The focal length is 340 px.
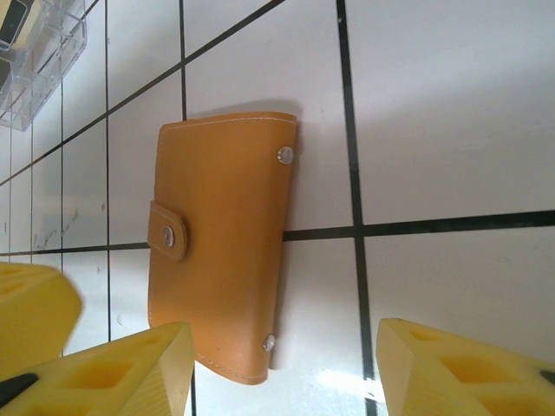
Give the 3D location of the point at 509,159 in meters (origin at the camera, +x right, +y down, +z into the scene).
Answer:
(0.061, -0.014, 0.089)

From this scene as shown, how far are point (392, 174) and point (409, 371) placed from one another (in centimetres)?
6.0

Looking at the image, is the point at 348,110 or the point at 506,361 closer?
the point at 506,361

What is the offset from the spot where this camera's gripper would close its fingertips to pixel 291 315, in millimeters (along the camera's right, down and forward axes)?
(4, 6, 41)

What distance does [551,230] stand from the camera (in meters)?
0.083

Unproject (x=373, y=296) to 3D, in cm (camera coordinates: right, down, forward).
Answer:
(3.2, 2.8, 11.2)

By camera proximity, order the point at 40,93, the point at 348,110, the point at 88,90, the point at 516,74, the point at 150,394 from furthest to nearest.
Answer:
1. the point at 40,93
2. the point at 88,90
3. the point at 348,110
4. the point at 516,74
5. the point at 150,394

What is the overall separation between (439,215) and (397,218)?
0.013 m

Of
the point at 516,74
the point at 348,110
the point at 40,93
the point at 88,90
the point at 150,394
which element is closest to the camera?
the point at 150,394

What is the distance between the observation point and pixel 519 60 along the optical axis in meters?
0.088

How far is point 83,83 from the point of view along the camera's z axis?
0.289 meters

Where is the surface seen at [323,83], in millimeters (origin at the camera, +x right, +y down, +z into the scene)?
(17, -48, 128)

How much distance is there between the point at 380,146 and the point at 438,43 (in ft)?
0.112

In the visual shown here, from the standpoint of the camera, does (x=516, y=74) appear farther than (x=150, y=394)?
Yes

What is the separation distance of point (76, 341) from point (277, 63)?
0.276 meters

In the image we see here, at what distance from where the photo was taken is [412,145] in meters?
0.106

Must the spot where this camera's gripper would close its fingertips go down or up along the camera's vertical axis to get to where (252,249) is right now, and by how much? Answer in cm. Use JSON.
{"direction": "up", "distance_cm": 2.0}

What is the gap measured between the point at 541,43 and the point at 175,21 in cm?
18.1

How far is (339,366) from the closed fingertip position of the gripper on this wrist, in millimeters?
39

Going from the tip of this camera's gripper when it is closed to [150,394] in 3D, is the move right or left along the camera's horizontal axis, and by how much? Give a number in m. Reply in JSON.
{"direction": "left", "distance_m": 0.027}

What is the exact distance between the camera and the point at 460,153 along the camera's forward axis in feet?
0.317

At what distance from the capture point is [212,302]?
13.9 centimetres

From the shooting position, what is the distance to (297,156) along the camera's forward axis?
0.443ft

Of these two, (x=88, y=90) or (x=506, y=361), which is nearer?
(x=506, y=361)

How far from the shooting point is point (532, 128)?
0.086 m

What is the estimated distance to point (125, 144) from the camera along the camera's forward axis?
233 millimetres
